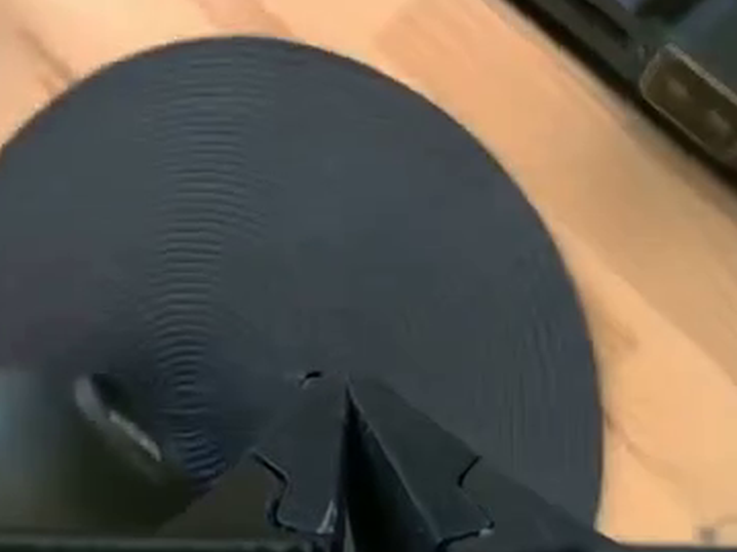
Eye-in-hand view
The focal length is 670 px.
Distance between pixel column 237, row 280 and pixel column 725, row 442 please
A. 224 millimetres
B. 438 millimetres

A. 224 millimetres

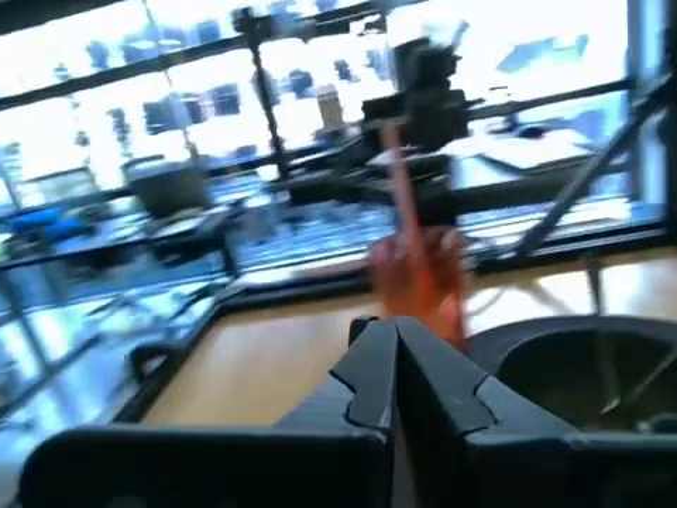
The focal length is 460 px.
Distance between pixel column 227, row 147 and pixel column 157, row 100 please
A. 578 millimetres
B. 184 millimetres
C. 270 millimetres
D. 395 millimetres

A. 578 millimetres

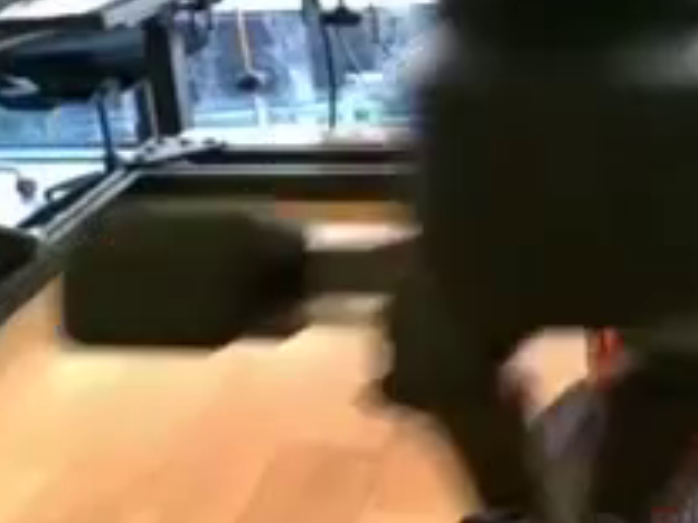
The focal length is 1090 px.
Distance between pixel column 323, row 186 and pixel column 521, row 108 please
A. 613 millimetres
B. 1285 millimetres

A. 613 millimetres

